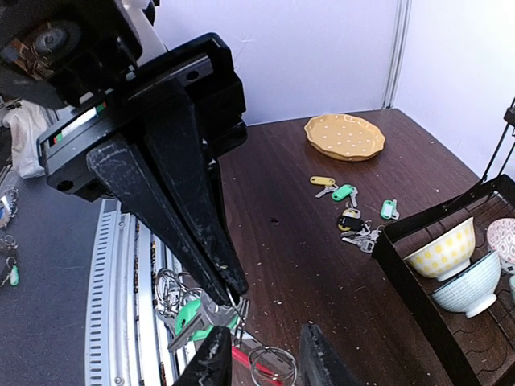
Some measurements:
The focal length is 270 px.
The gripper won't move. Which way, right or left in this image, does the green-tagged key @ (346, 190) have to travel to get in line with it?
left
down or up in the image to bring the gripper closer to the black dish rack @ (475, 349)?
down
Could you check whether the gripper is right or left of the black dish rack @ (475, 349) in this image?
left
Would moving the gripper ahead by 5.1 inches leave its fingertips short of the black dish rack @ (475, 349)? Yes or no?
no
